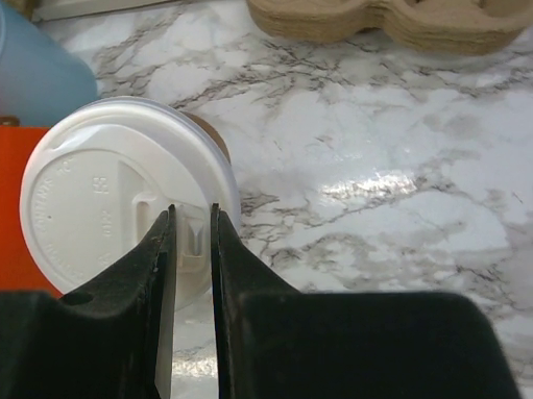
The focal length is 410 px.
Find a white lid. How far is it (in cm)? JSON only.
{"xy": [124, 158], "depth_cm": 14.4}
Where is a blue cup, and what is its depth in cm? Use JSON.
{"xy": [18, 75], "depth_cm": 32.6}
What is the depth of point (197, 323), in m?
0.366
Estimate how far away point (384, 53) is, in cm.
36.6
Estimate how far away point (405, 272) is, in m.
0.331
